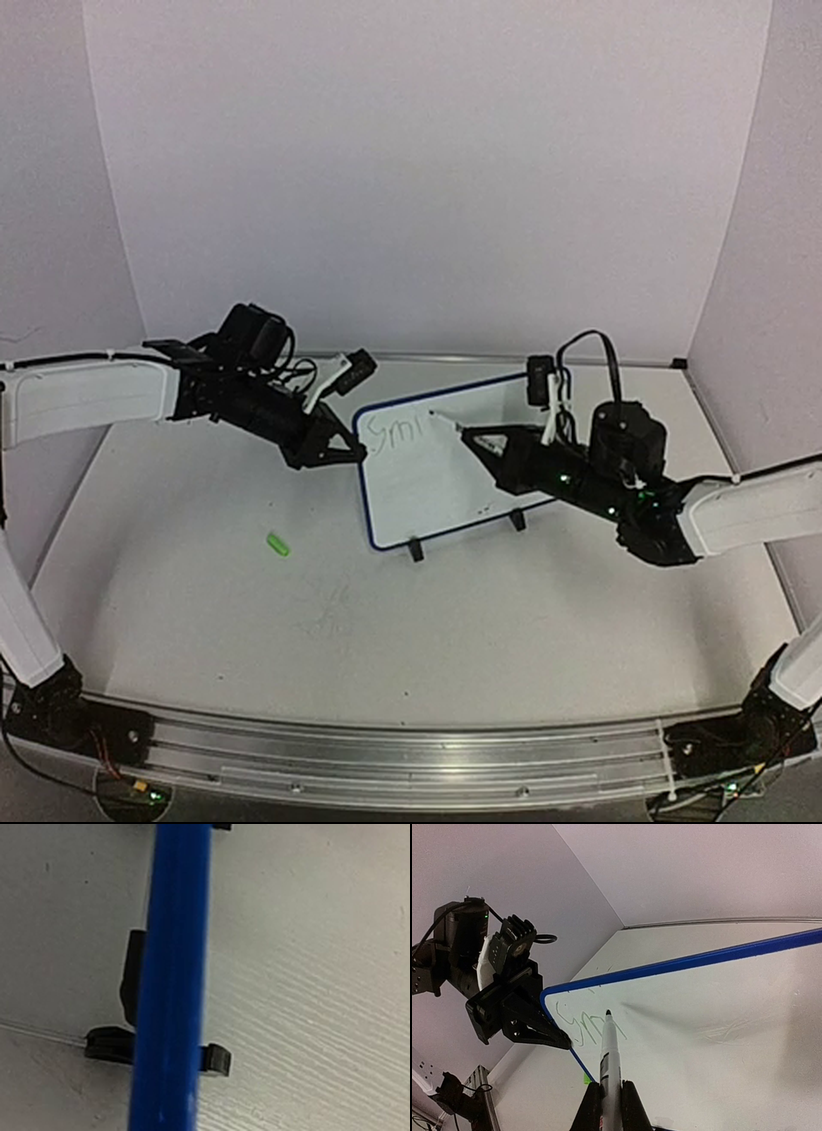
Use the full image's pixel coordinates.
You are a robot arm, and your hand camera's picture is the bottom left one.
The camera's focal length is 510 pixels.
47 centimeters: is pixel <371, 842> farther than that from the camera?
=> nope
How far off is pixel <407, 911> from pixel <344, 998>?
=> 9.5 centimeters
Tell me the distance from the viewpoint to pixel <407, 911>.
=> 35.5 centimeters
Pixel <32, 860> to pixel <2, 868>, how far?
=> 1.8 centimeters
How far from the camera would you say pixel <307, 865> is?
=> 33.6 centimeters
